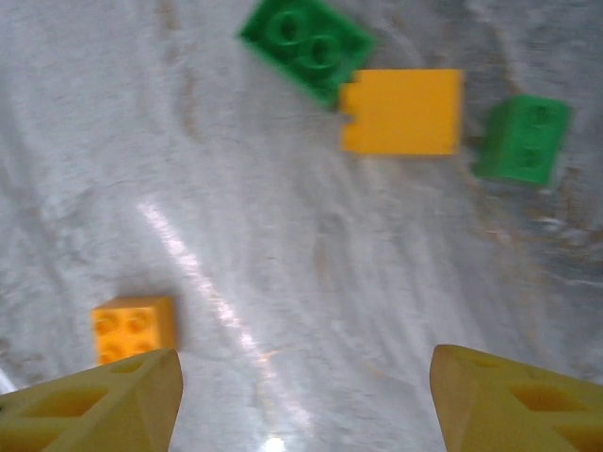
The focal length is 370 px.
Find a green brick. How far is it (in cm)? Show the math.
Position in the image: (526, 127)
Opposite edges: (511, 178), (535, 96)
Size in pixels = √((535 - 511)² + (178 - 96)²) = 85 px
True size ≈ 3.2 cm
Distance from the camera = focal length × true size / size in pixels = 370 × 3.2 / 85 = 13.9 cm
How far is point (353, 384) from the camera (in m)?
0.185
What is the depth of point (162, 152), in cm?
18.1
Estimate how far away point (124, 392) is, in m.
0.068
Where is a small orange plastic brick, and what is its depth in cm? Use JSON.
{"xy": [133, 327], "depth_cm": 17.1}
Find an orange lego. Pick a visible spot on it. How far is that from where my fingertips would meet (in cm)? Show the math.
Where the fingertips would meet: pixel (306, 365), depth ≈ 9.3 cm
Orange lego: pixel (405, 110), depth ≈ 13.9 cm
Forward = object depth - fingertip depth = 13.9 - 9.3 = 4.6 cm
Right of the fingertips ≈ 3.8 cm
Down from the fingertips ≈ -7.9 cm
Distance = √(forward² + right² + down²) = √(4.6² + 3.8² + (-7.9)²) = 9.9 cm
